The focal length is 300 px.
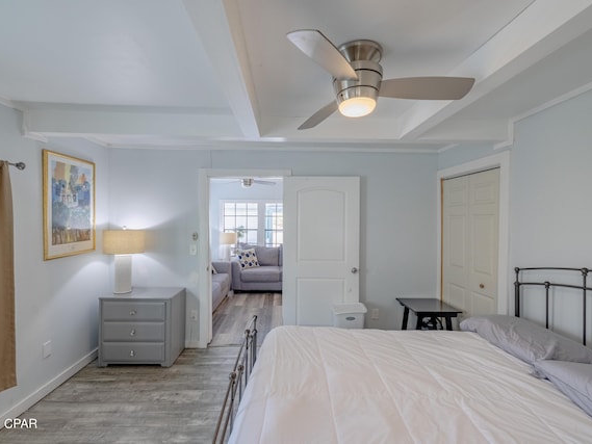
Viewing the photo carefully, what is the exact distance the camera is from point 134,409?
2.35 meters

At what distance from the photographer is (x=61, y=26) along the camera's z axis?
1.33 meters

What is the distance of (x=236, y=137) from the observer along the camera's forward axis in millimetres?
2501

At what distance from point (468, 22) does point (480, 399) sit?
1.71 metres

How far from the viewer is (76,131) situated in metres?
2.39

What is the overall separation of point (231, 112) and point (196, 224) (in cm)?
151

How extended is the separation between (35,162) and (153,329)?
1.80 meters

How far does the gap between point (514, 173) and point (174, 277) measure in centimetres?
348

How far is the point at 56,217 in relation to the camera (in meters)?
2.66

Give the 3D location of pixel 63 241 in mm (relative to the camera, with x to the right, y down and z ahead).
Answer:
(-2125, 181, 2729)

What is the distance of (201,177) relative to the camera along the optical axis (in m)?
3.43

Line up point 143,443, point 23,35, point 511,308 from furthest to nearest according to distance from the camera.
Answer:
point 511,308 > point 143,443 > point 23,35

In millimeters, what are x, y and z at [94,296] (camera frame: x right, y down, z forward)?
(-2168, 804, 3202)

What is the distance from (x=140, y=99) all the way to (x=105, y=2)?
3.48 ft

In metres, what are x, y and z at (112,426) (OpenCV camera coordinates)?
(-1.32, 1.48, 2.15)

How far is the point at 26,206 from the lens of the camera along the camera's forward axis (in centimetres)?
236

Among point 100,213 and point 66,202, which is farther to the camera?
point 100,213

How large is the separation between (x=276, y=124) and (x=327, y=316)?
217 cm

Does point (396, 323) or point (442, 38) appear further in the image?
point (396, 323)

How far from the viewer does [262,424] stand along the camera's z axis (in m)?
1.22

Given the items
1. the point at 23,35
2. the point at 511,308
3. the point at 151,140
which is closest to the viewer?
the point at 23,35

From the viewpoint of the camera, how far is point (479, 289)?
2840 millimetres

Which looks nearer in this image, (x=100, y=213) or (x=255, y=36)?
(x=255, y=36)
